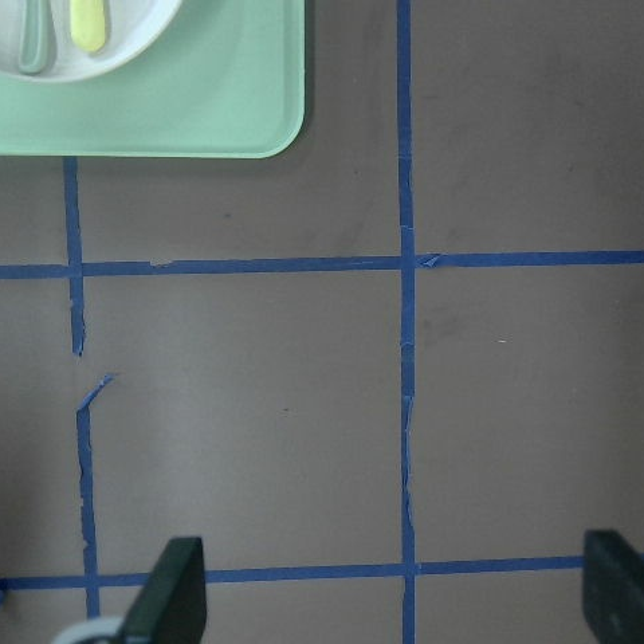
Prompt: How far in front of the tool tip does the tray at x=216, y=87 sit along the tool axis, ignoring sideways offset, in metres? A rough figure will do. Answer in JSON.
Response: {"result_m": 0.31}

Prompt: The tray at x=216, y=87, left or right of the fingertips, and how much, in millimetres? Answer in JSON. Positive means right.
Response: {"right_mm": -106}

